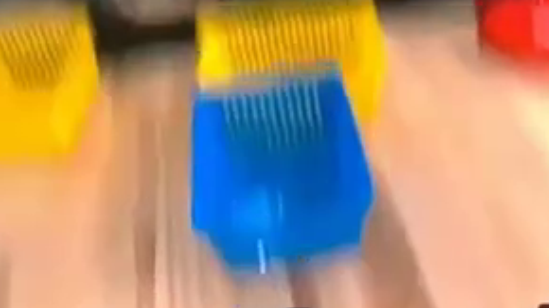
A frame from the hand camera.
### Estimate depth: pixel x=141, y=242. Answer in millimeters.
462 mm.

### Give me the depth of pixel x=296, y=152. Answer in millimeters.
514 mm.

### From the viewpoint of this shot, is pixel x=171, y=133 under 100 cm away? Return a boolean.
True

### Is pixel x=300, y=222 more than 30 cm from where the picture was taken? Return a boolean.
True

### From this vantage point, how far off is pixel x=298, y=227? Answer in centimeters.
39.0 cm.

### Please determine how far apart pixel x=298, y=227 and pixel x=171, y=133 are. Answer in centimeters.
21.5 cm.

